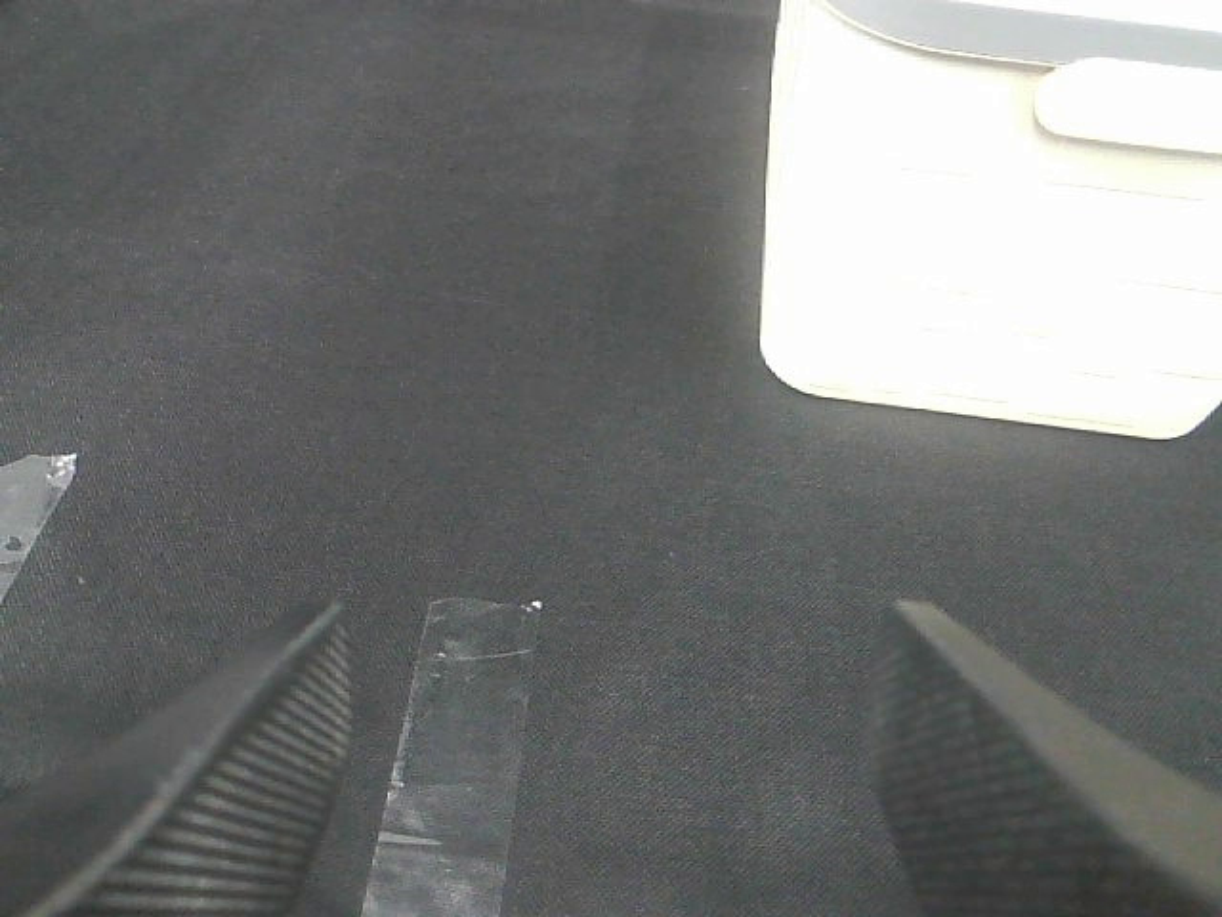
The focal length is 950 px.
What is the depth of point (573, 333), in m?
0.488
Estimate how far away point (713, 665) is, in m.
0.377
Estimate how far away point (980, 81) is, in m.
0.311
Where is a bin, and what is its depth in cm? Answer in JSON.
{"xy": [991, 230], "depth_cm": 35.9}
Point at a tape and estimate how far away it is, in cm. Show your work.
Location: (461, 744)
Edge pixels: (397, 753), (520, 769)
Size in the image = √((520 - 397)² + (769 - 753)²) = 124 px
Real size ≈ 4.6 cm
Distance = focal length · real size / size in the image = 950 · 4.6 / 124 = 35.2 cm
